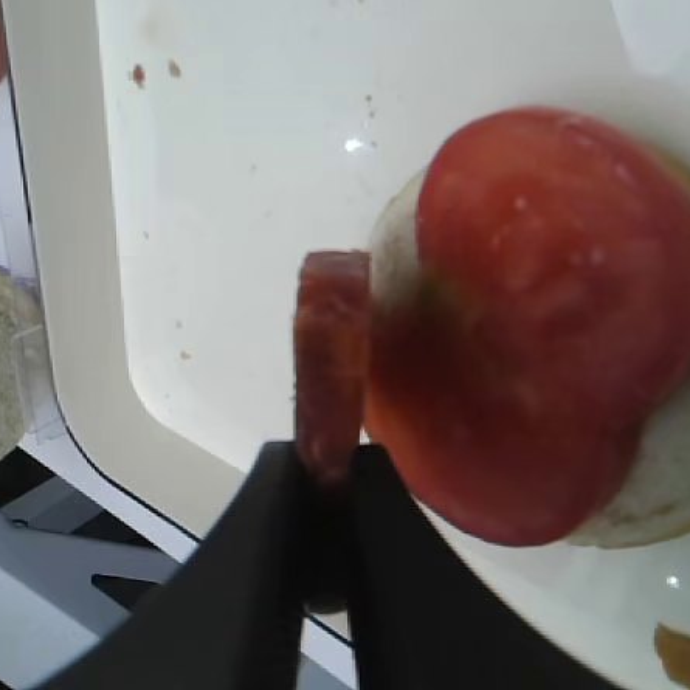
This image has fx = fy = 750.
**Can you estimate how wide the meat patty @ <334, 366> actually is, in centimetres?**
About 1.1 cm across.

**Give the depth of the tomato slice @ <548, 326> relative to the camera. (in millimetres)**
Approximately 134 mm.

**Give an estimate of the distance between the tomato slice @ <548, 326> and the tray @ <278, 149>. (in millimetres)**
roughly 87 mm

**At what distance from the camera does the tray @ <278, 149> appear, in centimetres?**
Depth: 19.0 cm.

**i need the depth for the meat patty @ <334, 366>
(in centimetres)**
11.2 cm from the camera.

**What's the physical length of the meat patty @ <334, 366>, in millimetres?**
Maybe 39 mm.

